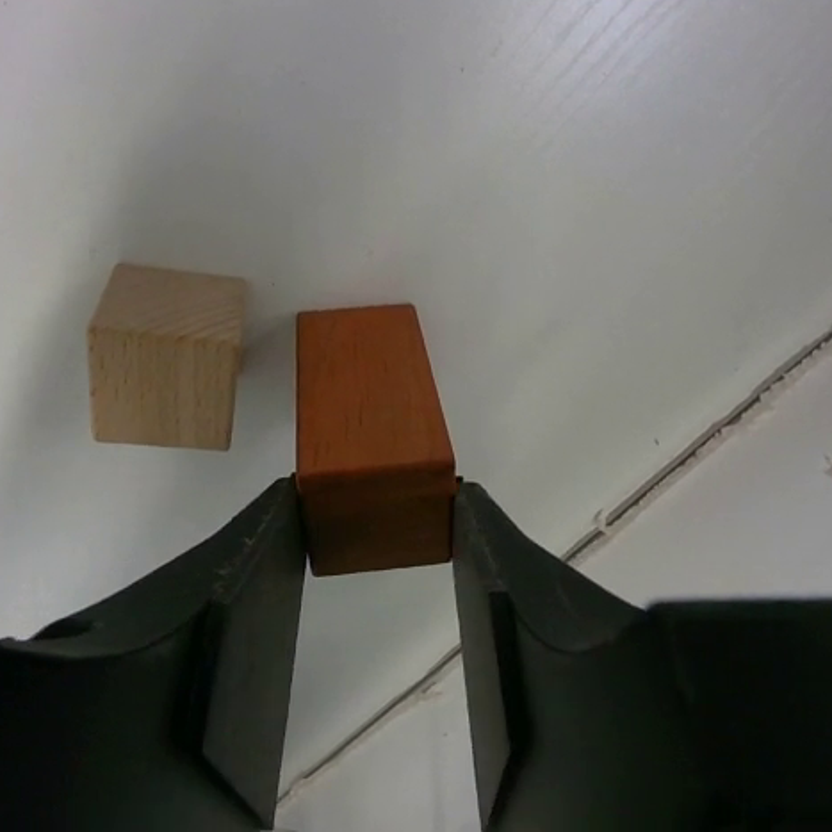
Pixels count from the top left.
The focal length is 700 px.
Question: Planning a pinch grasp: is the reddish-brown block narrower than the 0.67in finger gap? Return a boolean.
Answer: False

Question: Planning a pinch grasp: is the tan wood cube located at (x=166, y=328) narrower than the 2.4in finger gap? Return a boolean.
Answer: True

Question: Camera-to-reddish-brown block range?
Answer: 5.3in.

